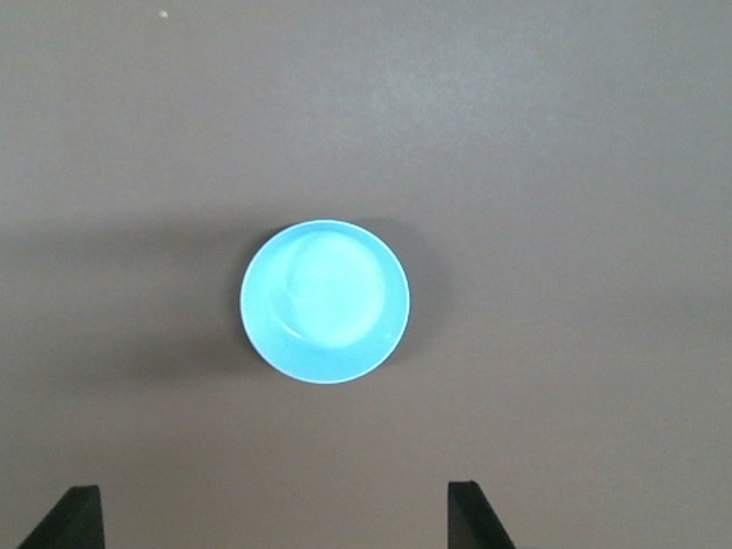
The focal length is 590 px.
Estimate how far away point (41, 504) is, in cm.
49.7
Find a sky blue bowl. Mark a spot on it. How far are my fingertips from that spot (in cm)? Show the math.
Where the fingertips would meet: pixel (275, 495), depth ≈ 16.4 cm
Sky blue bowl: pixel (326, 287), depth ≈ 45.2 cm
Forward = object depth - fingertip depth = 45.2 - 16.4 = 28.8 cm
Right of the fingertips ≈ 2.0 cm
Down from the fingertips ≈ -5.5 cm
Total distance = sqrt(forward^2 + right^2 + down^2) = sqrt(28.8^2 + 2.0^2 + (-5.5)^2) = 29.4 cm
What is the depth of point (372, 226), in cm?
44.3
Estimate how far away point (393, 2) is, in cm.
40.7
